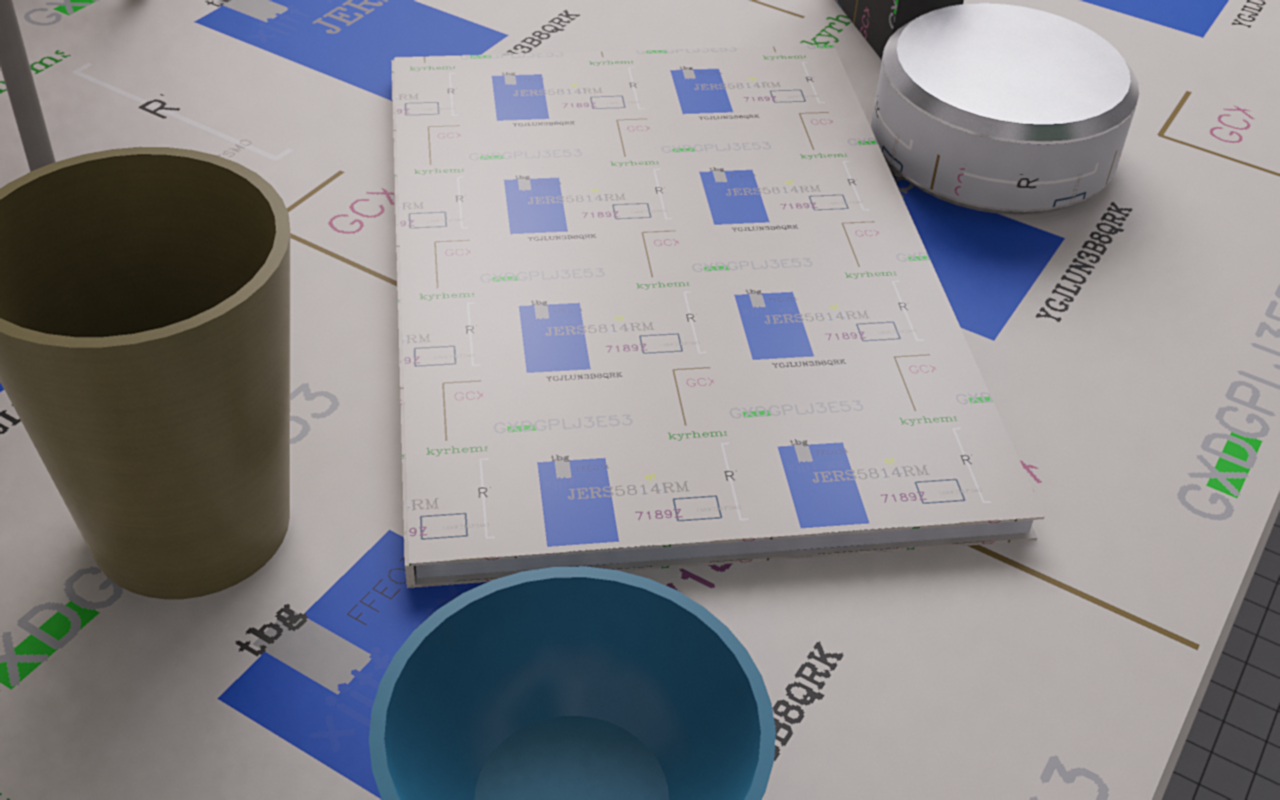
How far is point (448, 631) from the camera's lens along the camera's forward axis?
0.318 metres

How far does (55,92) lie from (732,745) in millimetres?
352

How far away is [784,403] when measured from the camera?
40.3 cm

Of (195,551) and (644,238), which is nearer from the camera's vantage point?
(195,551)

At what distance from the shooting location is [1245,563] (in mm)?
380

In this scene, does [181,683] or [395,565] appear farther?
[395,565]

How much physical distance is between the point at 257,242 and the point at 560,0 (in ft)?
0.907

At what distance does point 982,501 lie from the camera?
379 mm

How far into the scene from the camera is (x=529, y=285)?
43.5 cm

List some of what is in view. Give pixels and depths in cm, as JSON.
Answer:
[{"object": "book", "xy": [673, 323], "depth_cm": 42.5}, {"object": "cup", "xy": [167, 400], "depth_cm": 30.4}]

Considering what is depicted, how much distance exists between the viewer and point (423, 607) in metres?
0.358

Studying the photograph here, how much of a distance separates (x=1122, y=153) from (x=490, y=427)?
261 millimetres

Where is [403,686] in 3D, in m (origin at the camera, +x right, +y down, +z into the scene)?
(-0.049, 0.059, 0.307)

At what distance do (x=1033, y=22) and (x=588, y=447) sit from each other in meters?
0.241

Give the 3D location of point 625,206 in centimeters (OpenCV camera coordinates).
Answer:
(-0.5, -6.1, 46.6)

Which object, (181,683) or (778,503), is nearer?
(181,683)

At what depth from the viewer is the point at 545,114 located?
503 mm

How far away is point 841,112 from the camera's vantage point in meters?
0.512
